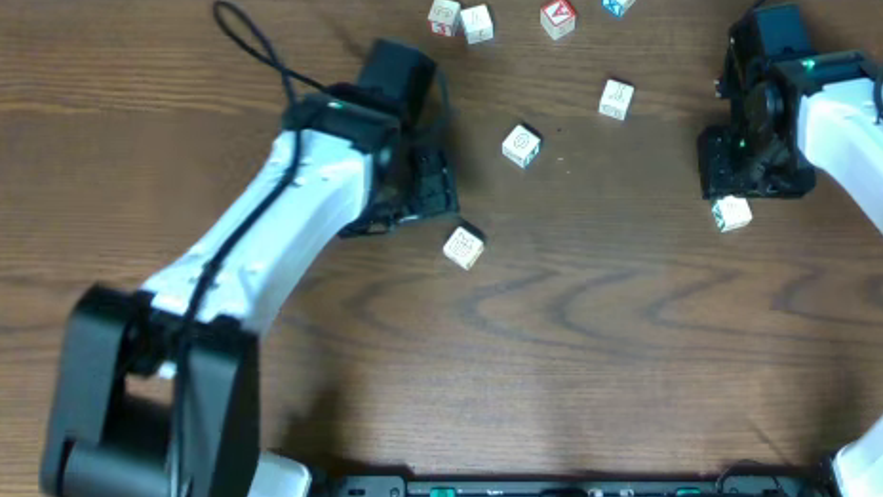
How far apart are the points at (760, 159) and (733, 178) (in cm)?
5.4
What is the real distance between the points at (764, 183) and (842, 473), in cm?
25.8
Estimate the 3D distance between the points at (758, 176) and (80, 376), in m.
0.569
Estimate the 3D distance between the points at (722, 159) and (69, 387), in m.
0.574
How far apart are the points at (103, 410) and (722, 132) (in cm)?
57.8
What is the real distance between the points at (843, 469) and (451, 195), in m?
0.399
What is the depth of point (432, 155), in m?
0.792
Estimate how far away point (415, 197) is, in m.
0.777
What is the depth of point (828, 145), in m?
0.609
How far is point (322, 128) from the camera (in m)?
0.596
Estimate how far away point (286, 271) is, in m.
0.512
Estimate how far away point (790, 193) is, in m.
0.832
